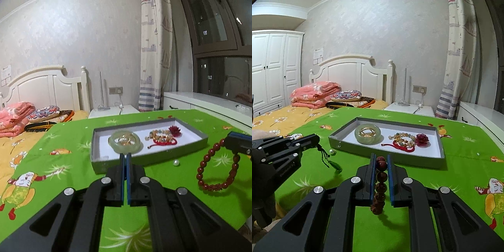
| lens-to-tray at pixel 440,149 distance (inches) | 10.7 |
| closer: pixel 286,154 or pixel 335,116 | pixel 286,154 |
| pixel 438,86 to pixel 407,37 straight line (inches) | 29.9 |
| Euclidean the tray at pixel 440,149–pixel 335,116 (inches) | 18.7 |
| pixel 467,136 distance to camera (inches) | 14.6 |
